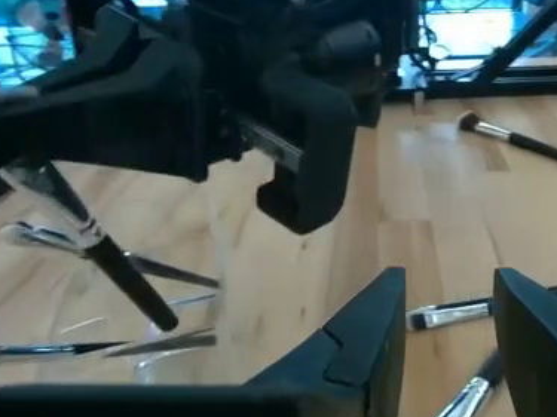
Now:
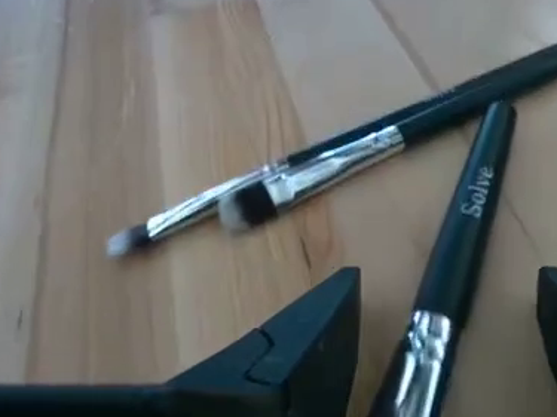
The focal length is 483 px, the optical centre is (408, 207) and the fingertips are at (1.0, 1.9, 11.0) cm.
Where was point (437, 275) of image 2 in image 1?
[486, 365]
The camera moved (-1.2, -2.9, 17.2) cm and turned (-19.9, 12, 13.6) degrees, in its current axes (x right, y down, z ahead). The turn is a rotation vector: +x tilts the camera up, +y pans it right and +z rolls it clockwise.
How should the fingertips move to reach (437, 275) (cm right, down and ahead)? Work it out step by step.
Match in image 1: (486, 365)
Lens distortion: small
Corrected for the turn = (486, 365) rotated by (19.9, -12, -13.6) degrees = (396, 182)
Shift in y = 182 - 275 = -93 px
Pixels from centre = 182 - 207 = -25 px
Depth = (focal length · move down - pixels from centre · move ahead) / shift = (483 · (-2.9) - (-25) · 17.2) / (-93) = (-1400.7 - (-430)) / (-93) = -970.7 / (-93) = 10.4 cm
Right of the camera = (x - centre x) · depth / focal length = (437 - 408) · 10.4 / 483 = 0.6 cm
Down from the camera = (y - centre y) · depth / focal length = (275 - 207) · 10.4 / 483 = 1.5 cm
Offset = (right, down, depth) - fingertips = (0.6, 1.5, 10.4) - (1.0, 1.9, 11.0) = (-0.4, -0.4, -0.6) cm
Would the fingertips close on that exact spot? yes
